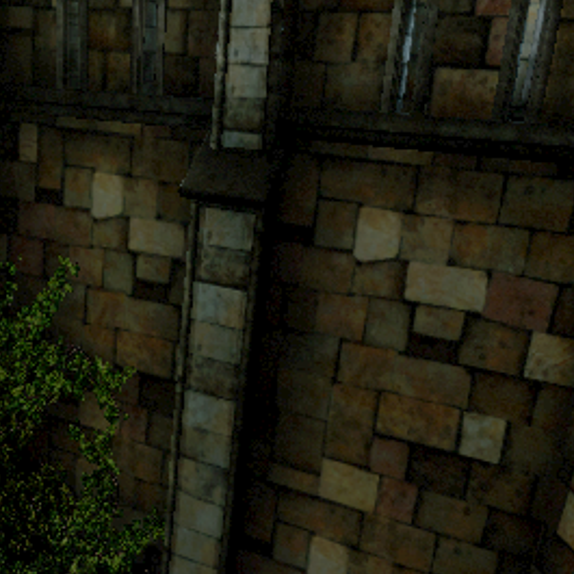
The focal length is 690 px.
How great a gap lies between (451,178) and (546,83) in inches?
41.7

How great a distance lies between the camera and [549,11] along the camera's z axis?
19.5 feet

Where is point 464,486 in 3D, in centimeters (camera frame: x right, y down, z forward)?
(166, 191, 676)

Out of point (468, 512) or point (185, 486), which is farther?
point (185, 486)

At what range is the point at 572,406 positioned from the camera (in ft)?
20.8

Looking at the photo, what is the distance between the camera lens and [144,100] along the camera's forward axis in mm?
7137

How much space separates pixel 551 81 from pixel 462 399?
2.88m

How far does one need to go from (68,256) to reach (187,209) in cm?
168

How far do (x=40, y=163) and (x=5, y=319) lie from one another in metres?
2.00

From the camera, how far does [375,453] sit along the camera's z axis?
7.01 meters

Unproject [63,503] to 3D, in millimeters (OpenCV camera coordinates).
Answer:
(-2689, 2600, 8010)

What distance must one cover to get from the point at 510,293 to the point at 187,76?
381 centimetres

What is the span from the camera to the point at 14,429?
8.04 metres

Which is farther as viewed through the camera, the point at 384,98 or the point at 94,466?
the point at 94,466

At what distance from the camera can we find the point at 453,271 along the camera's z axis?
21.4ft

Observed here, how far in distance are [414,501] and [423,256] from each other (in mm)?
2423

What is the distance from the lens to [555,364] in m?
6.35

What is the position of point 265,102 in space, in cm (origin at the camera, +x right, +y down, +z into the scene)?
(-23, -169, 645)

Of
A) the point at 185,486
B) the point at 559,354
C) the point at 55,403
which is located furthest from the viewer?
the point at 55,403

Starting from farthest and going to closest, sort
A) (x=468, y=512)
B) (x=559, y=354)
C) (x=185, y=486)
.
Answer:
(x=185, y=486) > (x=468, y=512) > (x=559, y=354)

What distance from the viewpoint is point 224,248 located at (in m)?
6.65

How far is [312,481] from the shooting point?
728 cm

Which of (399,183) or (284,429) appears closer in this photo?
(399,183)
